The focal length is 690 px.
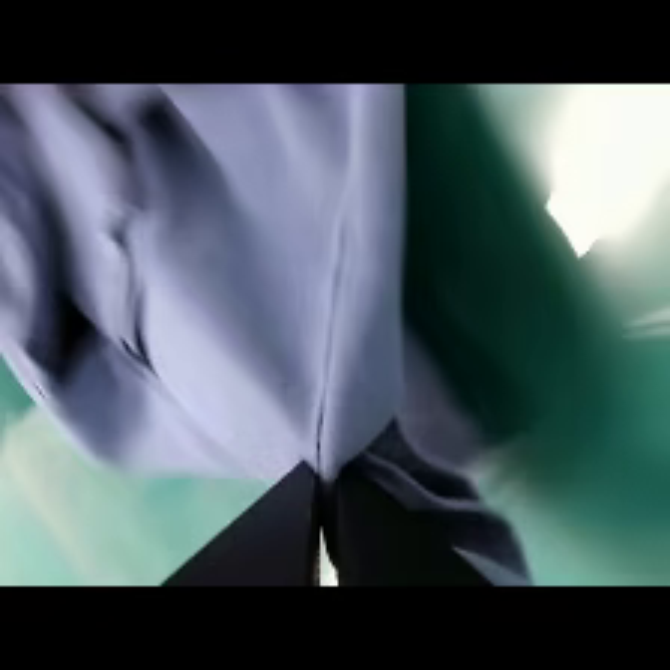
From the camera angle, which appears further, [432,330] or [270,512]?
[432,330]

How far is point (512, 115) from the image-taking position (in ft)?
0.499

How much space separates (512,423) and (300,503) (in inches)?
2.66

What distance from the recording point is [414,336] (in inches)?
7.25

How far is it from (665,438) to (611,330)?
0.086 feet

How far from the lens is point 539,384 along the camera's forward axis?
166mm

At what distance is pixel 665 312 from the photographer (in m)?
0.143

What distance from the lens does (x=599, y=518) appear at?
16.6 cm

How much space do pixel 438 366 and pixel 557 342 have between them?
32mm

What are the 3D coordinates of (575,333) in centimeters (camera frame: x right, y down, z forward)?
(6.5, -0.9, 15.7)

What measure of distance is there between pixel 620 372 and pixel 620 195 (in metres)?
0.038

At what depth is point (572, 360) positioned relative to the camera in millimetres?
159

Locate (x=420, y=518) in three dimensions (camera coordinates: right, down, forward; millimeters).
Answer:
(25, 28, 131)

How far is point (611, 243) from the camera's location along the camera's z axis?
0.479 ft

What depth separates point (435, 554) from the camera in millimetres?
114

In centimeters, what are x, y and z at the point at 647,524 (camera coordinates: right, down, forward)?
(8.2, 3.5, 15.9)

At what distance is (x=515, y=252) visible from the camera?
6.33 inches

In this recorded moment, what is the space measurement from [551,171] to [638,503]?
0.078 m
